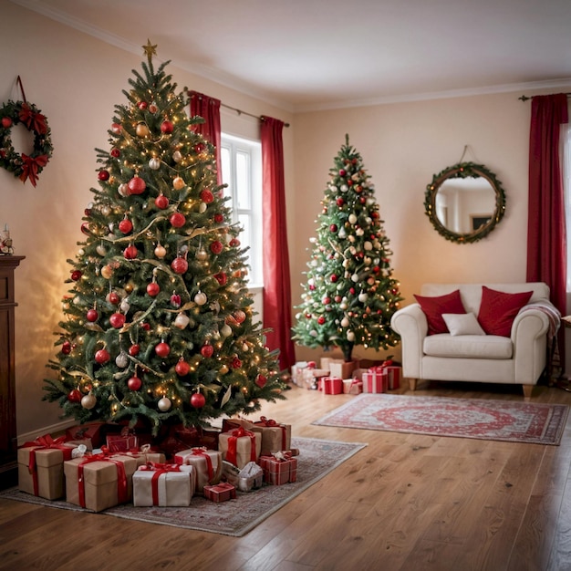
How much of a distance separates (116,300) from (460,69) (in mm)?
4041

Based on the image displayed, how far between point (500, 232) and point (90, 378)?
4639 mm

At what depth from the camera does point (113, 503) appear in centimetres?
353

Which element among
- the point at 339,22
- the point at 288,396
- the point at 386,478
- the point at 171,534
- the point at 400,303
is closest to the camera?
the point at 171,534

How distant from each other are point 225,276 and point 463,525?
79.3 inches

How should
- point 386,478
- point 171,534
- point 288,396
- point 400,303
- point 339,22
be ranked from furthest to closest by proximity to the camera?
point 400,303 → point 288,396 → point 339,22 → point 386,478 → point 171,534

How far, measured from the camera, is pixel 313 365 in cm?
701

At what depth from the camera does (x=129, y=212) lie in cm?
420

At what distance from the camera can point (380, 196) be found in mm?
7750

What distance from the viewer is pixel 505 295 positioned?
6488 millimetres

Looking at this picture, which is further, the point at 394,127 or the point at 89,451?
the point at 394,127

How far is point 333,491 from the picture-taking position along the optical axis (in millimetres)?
3730

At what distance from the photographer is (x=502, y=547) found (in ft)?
9.67

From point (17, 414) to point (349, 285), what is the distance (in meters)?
3.31

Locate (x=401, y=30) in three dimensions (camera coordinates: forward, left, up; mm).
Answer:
(5301, -859, 1883)

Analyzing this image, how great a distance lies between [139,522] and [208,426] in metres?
0.93

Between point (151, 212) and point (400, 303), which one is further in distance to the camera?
point (400, 303)

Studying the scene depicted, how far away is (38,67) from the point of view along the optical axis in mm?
4730

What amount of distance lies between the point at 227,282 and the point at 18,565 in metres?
2.09

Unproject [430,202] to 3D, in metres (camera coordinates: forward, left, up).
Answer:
(7.42, -1.49, 0.86)

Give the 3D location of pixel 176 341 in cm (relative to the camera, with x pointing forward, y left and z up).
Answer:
(412, 63, -32)

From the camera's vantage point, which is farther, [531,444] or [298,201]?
[298,201]

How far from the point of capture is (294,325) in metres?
7.91
